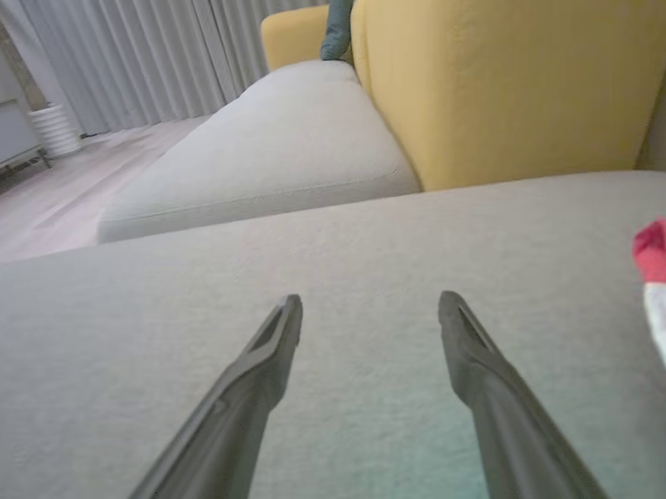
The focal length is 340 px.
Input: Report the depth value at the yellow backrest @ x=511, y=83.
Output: Approx. 16.3 inches.
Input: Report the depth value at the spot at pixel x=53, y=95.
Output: Approx. 132.0 inches.
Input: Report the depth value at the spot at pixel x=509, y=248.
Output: Approx. 9.7 inches.
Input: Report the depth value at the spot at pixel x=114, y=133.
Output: Approx. 141.9 inches.
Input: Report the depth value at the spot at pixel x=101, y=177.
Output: Approx. 86.0 inches.
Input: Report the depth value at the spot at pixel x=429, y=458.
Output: Approx. 5.3 inches.
